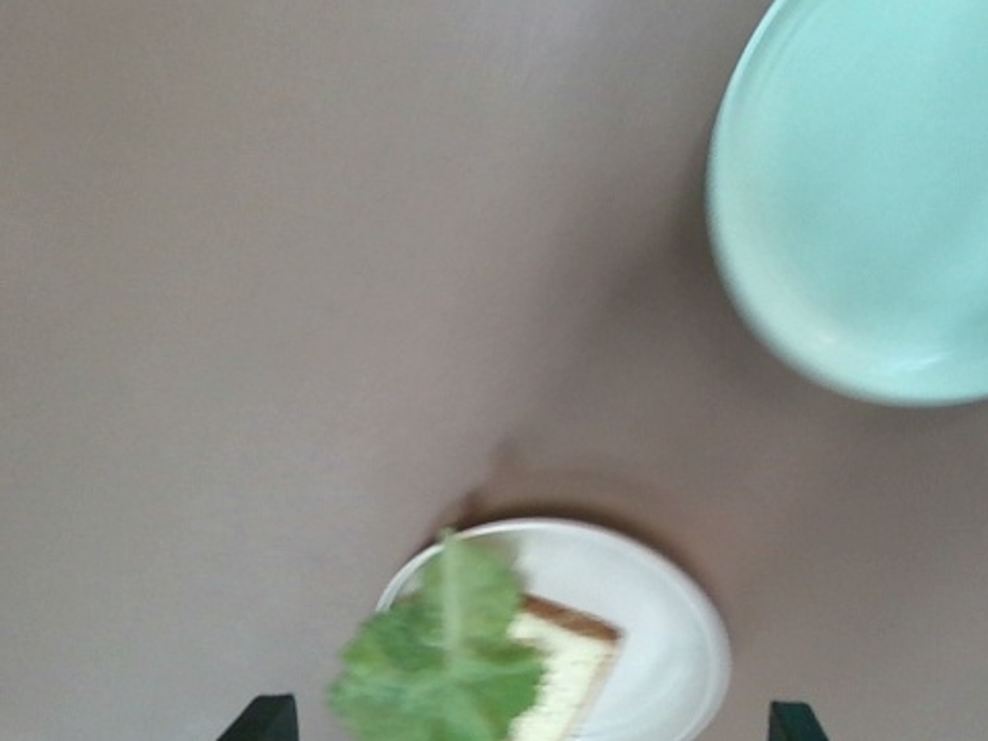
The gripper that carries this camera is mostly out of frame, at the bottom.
My fingers vs the mint-green plate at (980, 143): how far apart, left to right (mm)? Use signs: + is right.
167
Side offset from my fingertips to the lettuce leaf (mm)? Use signs: + is right.
-66
How far above or below the gripper's pointing line is the mint-green plate in the wrist camera image (mm)? Use signs: + is up.
154
